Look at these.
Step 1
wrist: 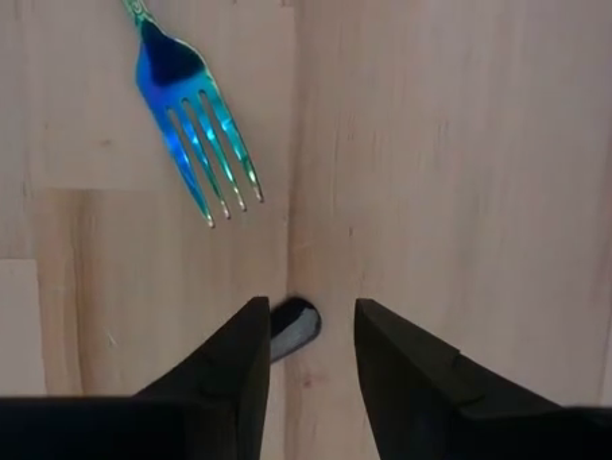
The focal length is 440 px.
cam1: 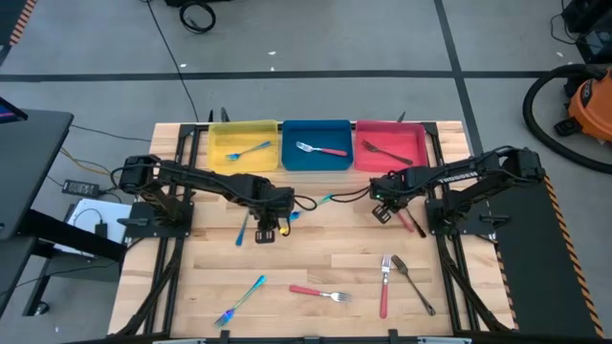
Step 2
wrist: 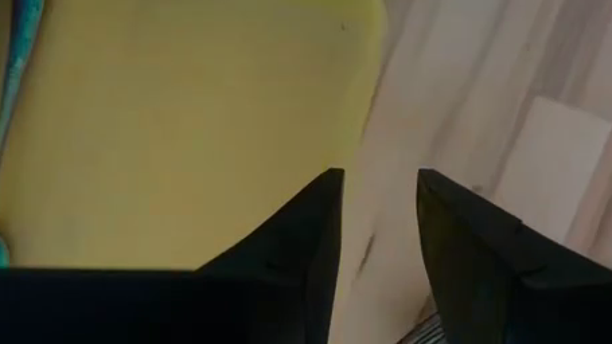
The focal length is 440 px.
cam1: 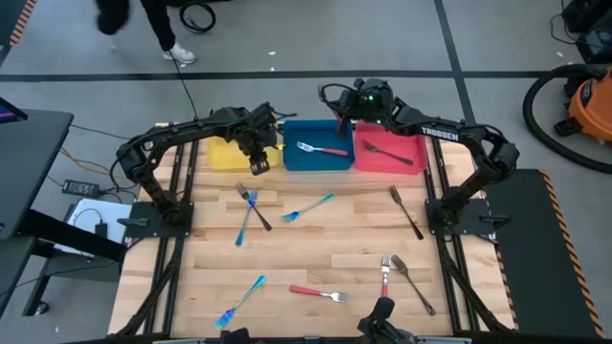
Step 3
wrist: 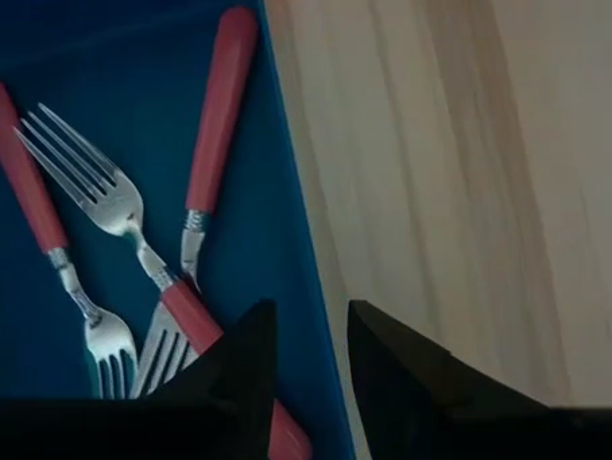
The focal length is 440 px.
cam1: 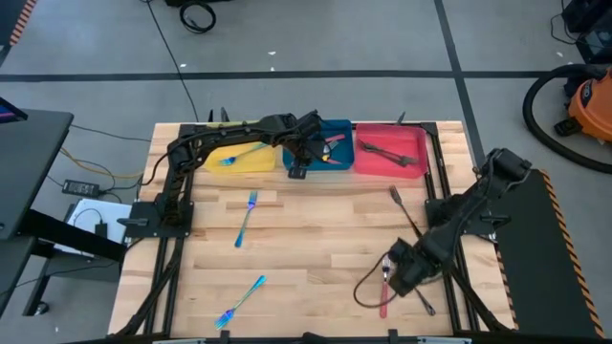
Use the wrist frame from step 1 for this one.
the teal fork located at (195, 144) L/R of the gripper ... left
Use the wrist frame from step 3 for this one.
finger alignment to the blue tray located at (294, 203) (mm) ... 5 left, then 7 up
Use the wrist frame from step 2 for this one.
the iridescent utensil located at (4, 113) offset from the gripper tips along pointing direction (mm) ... 93
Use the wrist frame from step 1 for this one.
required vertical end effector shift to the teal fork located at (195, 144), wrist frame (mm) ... 36 up
